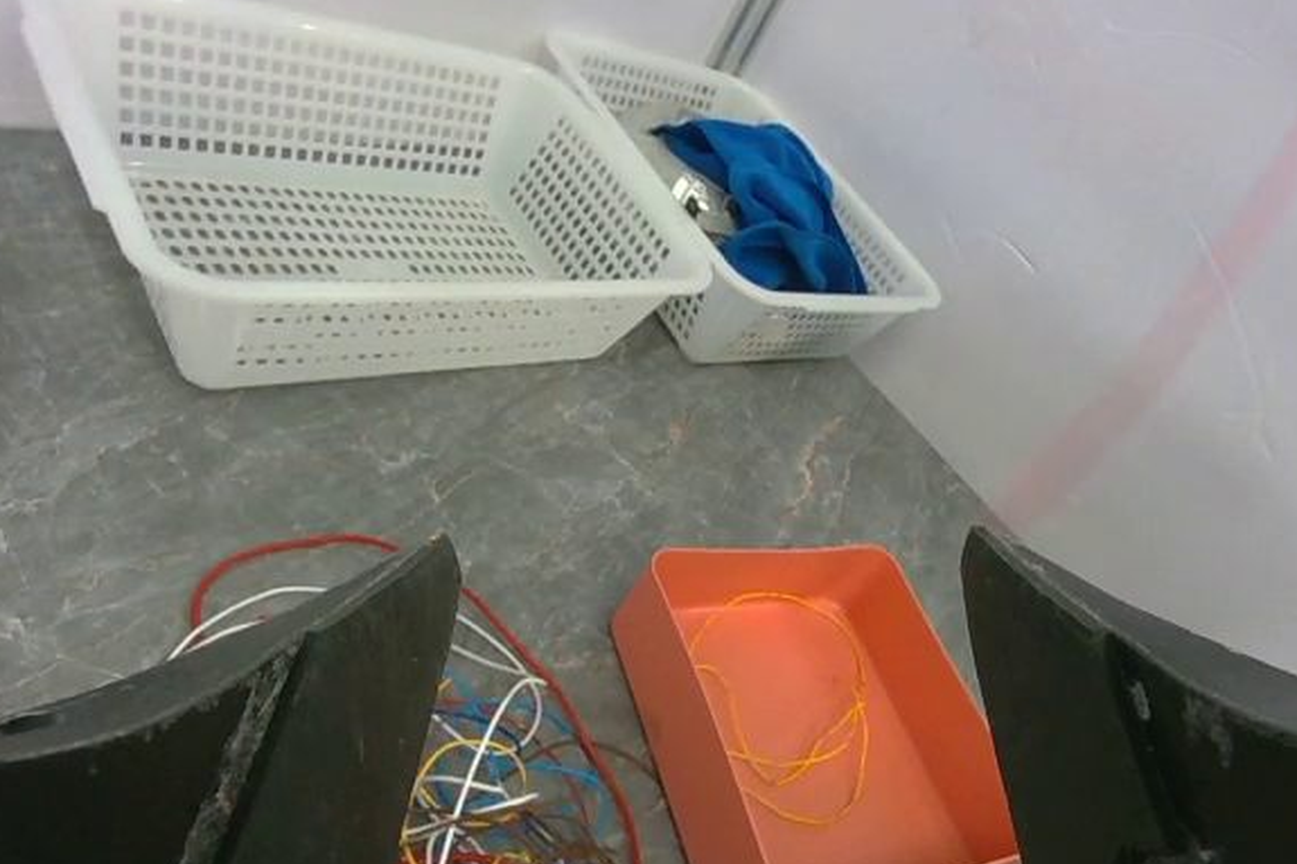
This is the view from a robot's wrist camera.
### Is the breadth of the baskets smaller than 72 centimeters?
yes

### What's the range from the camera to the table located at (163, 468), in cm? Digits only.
42.4

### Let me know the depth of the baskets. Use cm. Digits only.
46.6

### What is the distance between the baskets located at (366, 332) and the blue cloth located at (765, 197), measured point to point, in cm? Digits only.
36.2

